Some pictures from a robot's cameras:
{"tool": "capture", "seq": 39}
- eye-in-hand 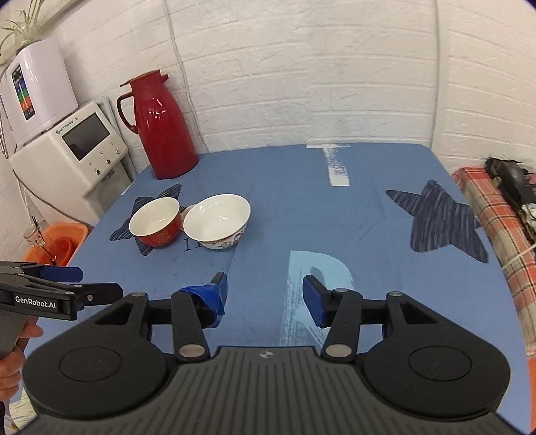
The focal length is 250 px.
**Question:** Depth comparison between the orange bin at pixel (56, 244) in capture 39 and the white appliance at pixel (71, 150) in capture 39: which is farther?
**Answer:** The orange bin

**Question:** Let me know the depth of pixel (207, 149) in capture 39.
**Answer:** 71.2 centimetres

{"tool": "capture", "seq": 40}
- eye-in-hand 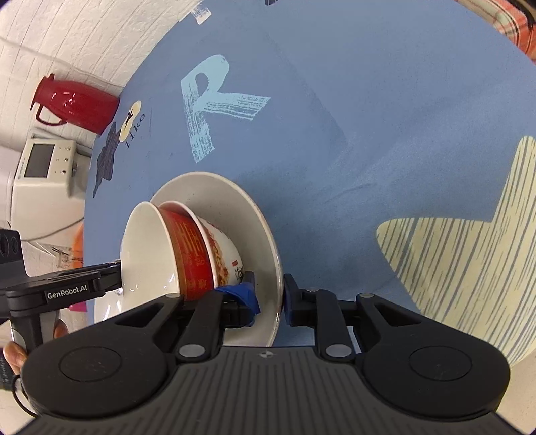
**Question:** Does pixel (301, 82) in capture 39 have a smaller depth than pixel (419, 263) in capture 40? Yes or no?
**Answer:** No

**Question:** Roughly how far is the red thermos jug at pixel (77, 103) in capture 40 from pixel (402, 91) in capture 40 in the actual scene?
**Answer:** 79.1 centimetres

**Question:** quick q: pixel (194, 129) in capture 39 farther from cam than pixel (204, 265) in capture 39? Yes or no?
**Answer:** Yes

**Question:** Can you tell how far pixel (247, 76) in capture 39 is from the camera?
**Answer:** 55.4 centimetres

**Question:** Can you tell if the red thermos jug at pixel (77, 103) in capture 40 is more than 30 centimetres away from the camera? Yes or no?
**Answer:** Yes

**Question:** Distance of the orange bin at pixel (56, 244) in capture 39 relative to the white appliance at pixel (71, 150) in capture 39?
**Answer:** 38.1 centimetres

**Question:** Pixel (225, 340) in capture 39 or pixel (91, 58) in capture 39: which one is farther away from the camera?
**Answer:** Pixel (91, 58) in capture 39

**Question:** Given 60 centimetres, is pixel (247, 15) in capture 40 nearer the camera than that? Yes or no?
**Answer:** Yes

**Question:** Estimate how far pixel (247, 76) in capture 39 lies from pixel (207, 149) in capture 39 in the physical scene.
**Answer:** 25.5 centimetres

